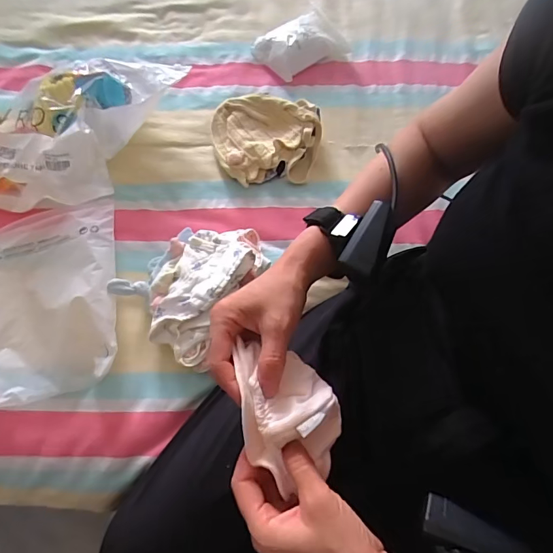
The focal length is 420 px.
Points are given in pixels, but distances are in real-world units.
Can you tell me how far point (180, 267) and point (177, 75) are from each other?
29.5cm

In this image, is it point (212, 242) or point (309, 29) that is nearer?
point (212, 242)

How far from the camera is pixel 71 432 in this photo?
51.5cm

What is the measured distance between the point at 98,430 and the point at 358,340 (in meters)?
0.337

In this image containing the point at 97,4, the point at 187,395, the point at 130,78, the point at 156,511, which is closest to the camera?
the point at 156,511

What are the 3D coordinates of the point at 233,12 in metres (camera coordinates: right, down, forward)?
(-0.082, -0.495, 0.769)

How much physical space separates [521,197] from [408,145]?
0.119 metres

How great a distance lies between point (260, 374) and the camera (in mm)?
339

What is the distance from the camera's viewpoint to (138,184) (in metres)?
0.635

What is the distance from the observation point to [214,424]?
0.445m

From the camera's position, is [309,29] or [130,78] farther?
[309,29]

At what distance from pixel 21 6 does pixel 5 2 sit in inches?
1.16

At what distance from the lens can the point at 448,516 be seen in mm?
314

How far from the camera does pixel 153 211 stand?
0.620 meters

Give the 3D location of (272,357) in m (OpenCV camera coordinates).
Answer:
(-0.003, 0.064, 0.337)

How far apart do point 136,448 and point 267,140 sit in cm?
46.2

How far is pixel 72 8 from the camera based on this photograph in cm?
77.6

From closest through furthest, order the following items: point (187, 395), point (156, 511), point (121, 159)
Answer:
point (156, 511)
point (187, 395)
point (121, 159)

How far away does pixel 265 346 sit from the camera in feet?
1.116

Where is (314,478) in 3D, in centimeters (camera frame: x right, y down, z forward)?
(2.7, 14.5, 31.5)

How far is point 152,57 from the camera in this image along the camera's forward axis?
2.409ft

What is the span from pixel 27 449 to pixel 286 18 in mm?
793

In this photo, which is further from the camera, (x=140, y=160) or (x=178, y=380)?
(x=140, y=160)
